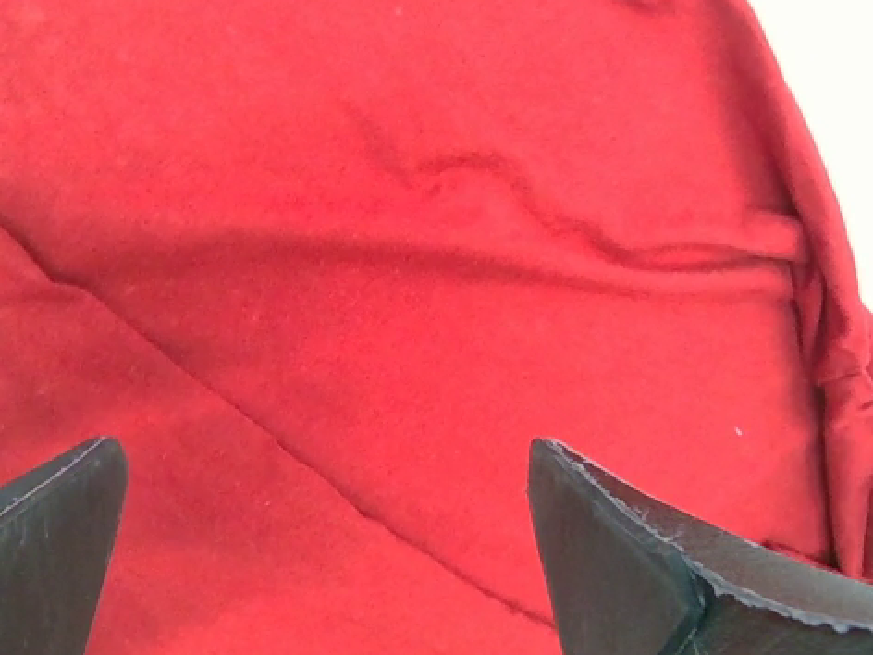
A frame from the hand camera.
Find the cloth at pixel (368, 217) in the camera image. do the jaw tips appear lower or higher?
The jaw tips are lower in the camera image.
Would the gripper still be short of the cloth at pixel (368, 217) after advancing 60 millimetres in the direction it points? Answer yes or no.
yes
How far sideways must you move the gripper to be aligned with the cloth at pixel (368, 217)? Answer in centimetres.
Just about 1.1 centimetres right.
